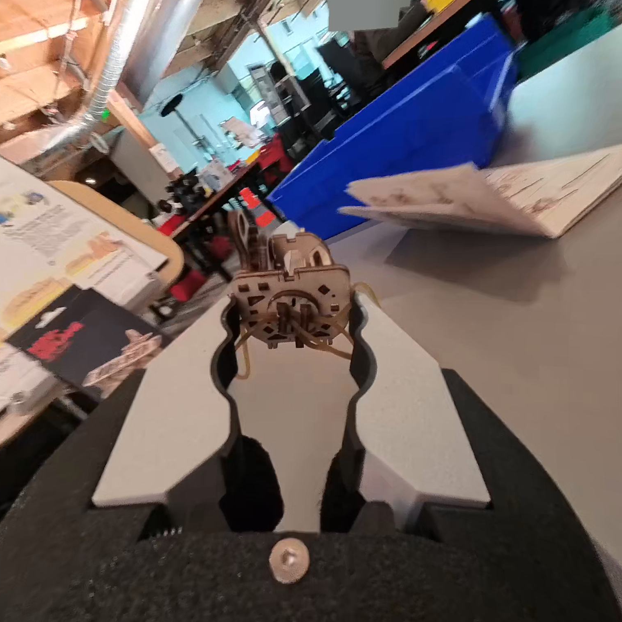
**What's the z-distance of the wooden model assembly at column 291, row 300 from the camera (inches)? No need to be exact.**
5 inches

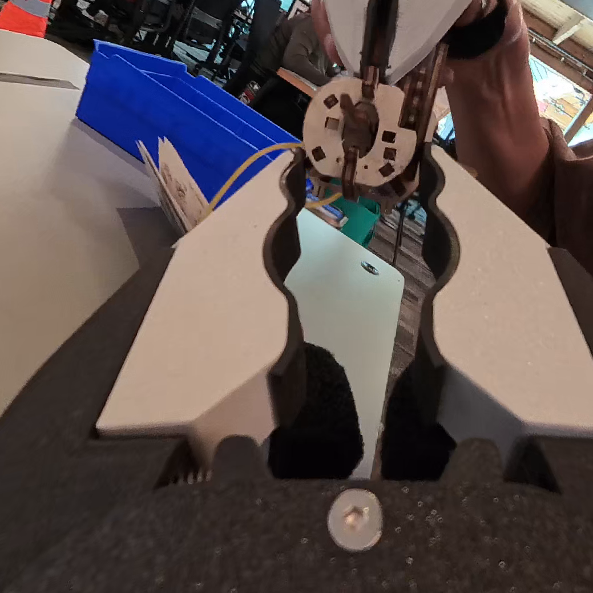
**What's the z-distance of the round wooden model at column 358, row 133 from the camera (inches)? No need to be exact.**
5 inches

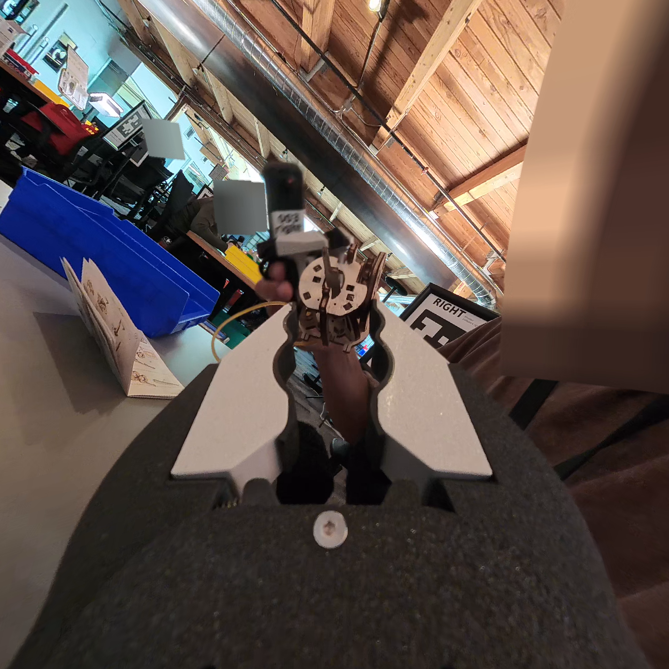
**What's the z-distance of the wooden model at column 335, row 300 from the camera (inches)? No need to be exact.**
5 inches

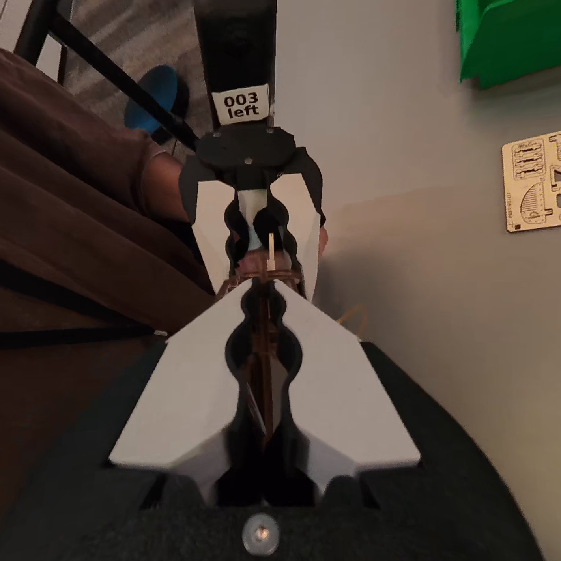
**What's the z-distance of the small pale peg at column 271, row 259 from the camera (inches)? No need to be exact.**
6 inches

